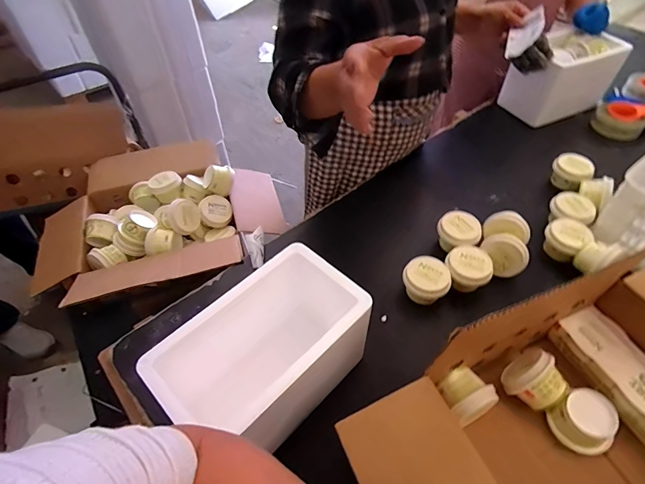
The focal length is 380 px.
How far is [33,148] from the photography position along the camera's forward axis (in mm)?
1052

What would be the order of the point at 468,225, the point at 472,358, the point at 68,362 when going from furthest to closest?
the point at 68,362, the point at 468,225, the point at 472,358

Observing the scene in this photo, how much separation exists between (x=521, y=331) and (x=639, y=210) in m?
0.374

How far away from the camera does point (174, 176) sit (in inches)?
39.62

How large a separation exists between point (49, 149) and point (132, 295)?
19.50 inches

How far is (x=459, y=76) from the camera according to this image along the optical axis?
1249mm

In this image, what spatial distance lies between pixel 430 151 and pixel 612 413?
775mm

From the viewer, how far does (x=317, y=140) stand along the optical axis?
0.693 meters

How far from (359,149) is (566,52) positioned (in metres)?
0.645

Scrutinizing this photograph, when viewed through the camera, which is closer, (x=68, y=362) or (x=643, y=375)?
(x=643, y=375)

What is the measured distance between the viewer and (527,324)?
0.561m

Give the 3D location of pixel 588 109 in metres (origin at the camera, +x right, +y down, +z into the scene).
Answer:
(0.811, -0.404, 1.149)

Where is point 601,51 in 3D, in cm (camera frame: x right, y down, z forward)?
(75.4, -51.4, 101.8)

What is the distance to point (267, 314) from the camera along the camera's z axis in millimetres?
598

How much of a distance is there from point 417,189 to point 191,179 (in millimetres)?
660

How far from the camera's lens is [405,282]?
0.713 meters

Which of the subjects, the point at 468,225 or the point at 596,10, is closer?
the point at 468,225

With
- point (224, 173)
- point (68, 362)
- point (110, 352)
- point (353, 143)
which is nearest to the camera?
point (110, 352)

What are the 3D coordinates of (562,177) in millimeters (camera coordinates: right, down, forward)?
(580, -155, 911)

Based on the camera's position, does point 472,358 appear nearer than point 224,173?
Yes

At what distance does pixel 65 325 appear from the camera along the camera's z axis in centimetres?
170.6

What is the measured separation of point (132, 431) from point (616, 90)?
1.542 meters

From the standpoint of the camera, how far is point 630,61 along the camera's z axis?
55.69 inches
